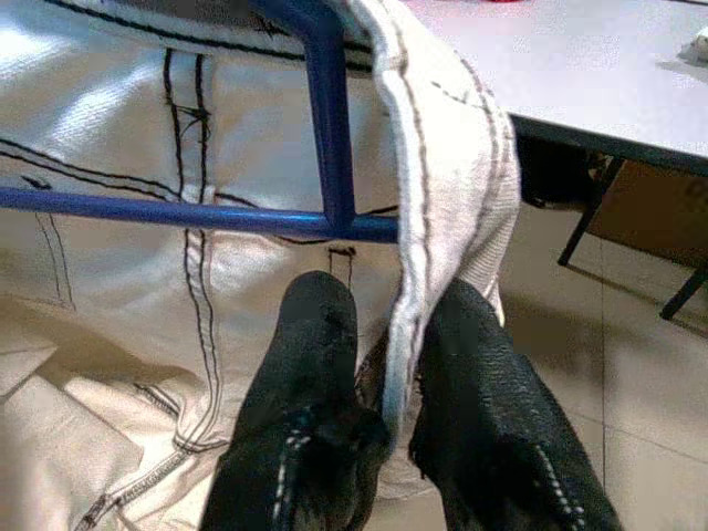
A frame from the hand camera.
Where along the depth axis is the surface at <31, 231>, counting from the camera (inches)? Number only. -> 6.4
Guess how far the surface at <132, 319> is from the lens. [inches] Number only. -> 7.1
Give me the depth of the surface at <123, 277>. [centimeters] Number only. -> 16.5
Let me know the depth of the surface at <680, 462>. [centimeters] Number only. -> 91.8
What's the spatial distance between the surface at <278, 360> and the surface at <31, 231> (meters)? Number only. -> 0.146
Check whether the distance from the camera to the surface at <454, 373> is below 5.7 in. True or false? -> true
